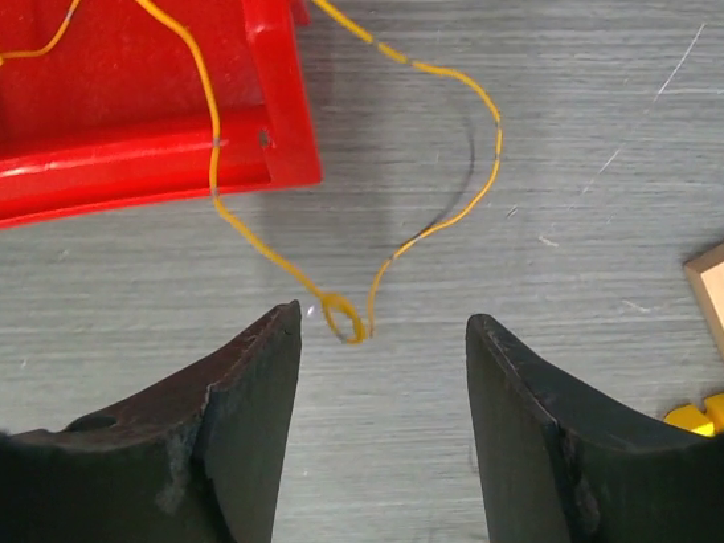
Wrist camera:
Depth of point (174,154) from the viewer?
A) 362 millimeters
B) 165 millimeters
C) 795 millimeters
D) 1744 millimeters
B

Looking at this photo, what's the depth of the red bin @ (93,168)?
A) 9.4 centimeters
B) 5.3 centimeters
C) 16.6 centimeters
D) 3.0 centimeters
C

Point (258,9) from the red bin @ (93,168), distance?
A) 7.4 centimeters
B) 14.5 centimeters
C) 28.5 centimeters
A

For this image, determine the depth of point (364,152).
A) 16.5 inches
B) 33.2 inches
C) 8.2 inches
C

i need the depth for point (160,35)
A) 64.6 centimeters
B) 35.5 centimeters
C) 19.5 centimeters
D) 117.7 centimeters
C

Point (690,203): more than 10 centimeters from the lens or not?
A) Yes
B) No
A

